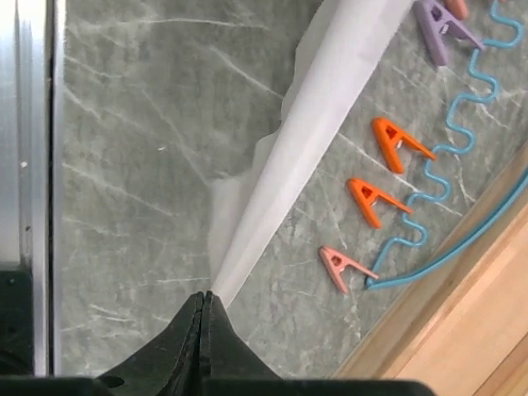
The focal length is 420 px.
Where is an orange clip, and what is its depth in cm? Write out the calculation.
Position in the image: (392, 135)
Edges: (386, 161), (408, 134)
Size in the image = sqrt((408 - 386)^2 + (161 - 134)^2) = 35 px
Real size: about 3.0 cm
Depth = focal length * real size / size in the image = 420 * 3.0 / 35 = 36.0 cm
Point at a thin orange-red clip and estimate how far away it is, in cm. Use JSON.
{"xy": [334, 262], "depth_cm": 40.6}
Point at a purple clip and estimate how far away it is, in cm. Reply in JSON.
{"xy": [436, 20], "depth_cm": 35.1}
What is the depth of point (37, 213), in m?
0.317
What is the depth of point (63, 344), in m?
0.359
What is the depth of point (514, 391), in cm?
51.9
